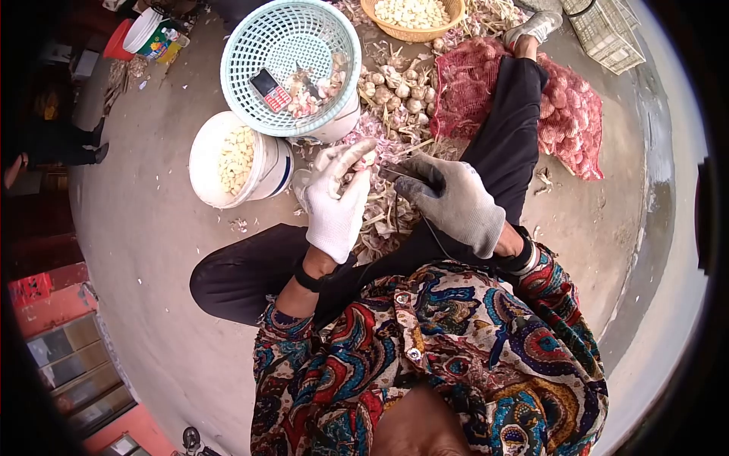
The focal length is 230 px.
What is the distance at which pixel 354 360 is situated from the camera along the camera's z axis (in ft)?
0.777

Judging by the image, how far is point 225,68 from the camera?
1.297 feet

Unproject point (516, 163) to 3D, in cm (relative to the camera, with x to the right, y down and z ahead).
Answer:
(35.1, -12.0, 42.2)

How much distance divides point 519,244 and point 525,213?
577 millimetres

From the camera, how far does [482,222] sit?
0.224m

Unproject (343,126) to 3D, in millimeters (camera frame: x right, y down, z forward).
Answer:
(-47, -274, 673)

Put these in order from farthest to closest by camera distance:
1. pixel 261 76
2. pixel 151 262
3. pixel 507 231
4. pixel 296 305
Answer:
pixel 151 262
pixel 261 76
pixel 296 305
pixel 507 231

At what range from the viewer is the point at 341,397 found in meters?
0.184

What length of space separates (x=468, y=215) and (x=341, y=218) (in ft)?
0.464

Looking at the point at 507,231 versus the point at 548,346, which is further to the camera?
the point at 507,231

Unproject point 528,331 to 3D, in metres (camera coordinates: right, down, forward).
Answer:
(0.178, 0.120, 0.175)

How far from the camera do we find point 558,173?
0.613 metres

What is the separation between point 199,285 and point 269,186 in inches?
15.01

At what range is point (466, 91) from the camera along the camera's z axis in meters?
0.590

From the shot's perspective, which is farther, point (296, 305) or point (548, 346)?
point (296, 305)

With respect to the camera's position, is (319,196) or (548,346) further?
(319,196)

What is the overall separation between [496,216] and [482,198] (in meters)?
0.026

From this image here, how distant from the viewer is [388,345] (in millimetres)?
229

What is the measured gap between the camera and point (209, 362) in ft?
3.043

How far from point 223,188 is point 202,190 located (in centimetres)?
10.3

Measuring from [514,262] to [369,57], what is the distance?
2.556 feet

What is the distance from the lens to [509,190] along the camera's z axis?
1.393 feet

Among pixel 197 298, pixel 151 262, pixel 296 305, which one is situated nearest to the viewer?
pixel 296 305
